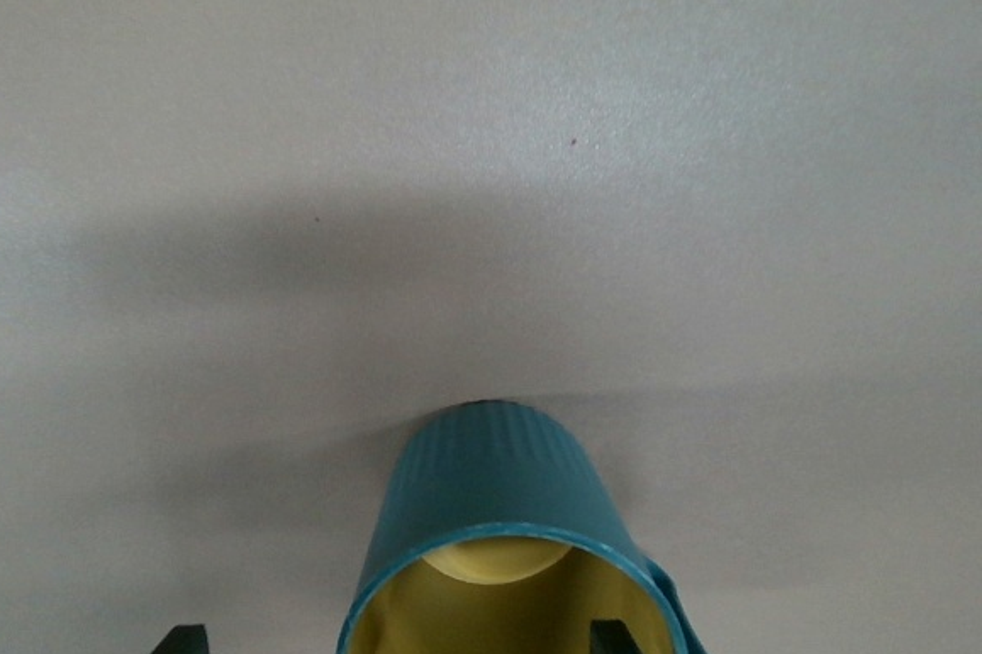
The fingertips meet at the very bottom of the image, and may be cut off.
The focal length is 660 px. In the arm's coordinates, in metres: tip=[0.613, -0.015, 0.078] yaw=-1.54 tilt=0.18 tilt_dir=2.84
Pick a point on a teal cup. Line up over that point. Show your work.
Teal cup: at (501, 549)
Where the gripper would land: (425, 494)
Offset right in the picture ~ 0.028 m
Offset up in the picture ~ -0.022 m
Picture right, in the arm's axes = (cos(yaw), sin(yaw)) = (cos(-1.54), sin(-1.54)) = (0.031, -1.000)
Picture up, in the arm's axes = (-sin(yaw), cos(yaw)) = (1.000, 0.031)
Move = offset right * picture right + offset up * picture up = 0.028 * (0.031, -1.000) + (-0.022) * (1.000, 0.031) = (-0.021, -0.029) m
Goal = tip + move = (0.613, -0.015) + (-0.021, -0.029) = (0.592, -0.044) m
Distance to move = sqrt((-0.021)**2 + (-0.029)**2) = 0.036 m
Lined up to begin with (within 0.02 m)? 0.036 >= 0.02, so no
